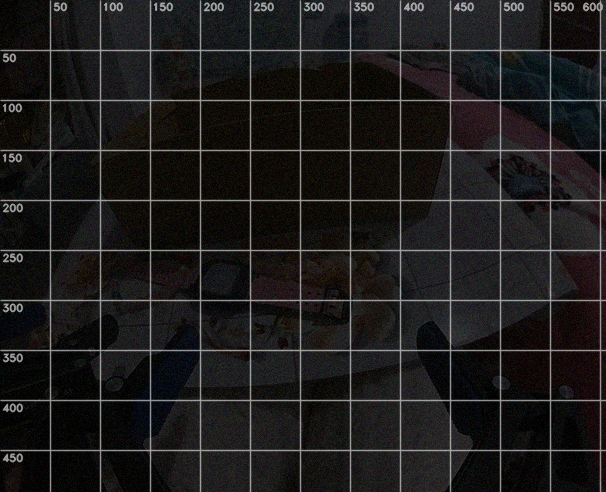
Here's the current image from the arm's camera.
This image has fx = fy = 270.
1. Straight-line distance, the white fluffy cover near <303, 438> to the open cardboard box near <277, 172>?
21.6 cm
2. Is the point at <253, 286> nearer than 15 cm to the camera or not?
no
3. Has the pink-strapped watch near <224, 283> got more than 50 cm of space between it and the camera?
no
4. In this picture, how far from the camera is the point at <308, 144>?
17.7 cm
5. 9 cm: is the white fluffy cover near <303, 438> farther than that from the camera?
yes
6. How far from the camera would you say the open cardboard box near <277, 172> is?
19.4 cm
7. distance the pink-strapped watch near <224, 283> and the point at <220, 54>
217.9 cm
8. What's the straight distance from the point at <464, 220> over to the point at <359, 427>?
20.1 cm
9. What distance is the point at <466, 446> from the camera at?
11.8 cm
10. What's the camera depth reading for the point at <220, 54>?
162.6 cm
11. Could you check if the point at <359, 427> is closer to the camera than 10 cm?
no
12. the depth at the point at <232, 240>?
24.5 cm
